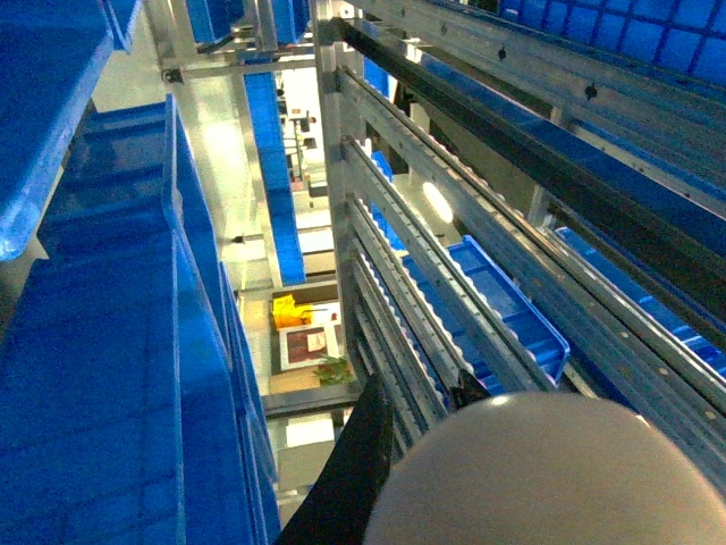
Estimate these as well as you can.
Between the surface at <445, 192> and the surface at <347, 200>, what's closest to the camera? The surface at <445, 192>
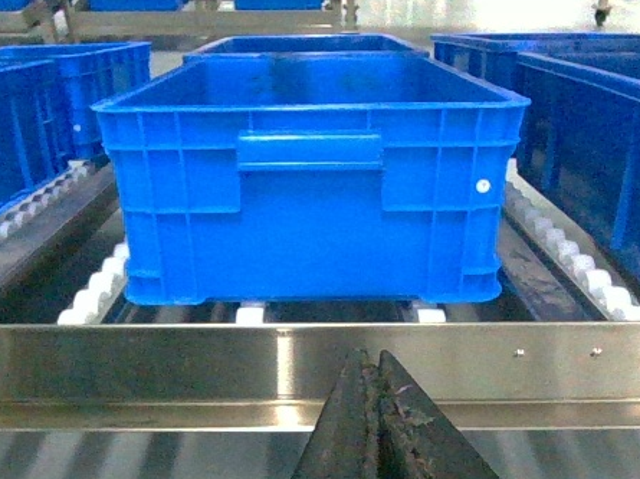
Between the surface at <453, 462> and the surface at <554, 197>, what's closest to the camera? The surface at <453, 462>
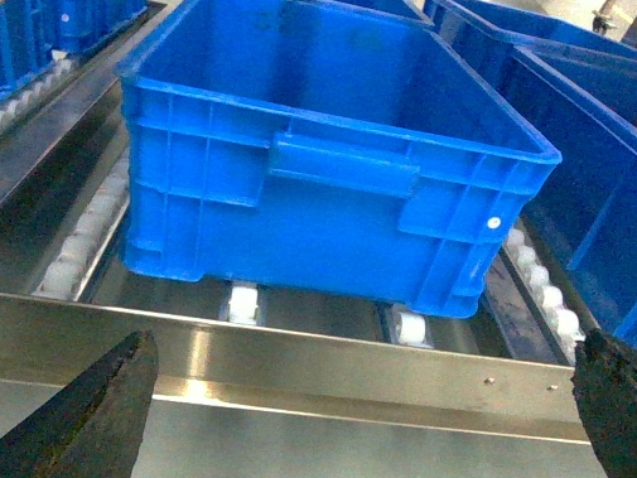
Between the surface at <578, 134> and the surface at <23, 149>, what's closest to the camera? The surface at <23, 149>
